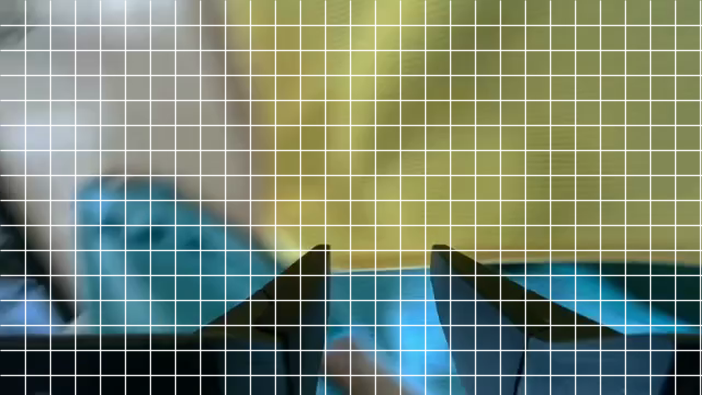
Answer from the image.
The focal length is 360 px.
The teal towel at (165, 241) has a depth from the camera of 22.5 cm.
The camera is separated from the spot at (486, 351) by 7.2 cm.
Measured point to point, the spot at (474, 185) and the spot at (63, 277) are 44.5 cm apart.
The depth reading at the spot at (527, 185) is 12.9 cm.
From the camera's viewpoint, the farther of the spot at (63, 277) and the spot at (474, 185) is the spot at (63, 277).
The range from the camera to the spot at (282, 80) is 15.6 cm.
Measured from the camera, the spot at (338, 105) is 14.9 cm away.
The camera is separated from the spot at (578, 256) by 12.6 cm.
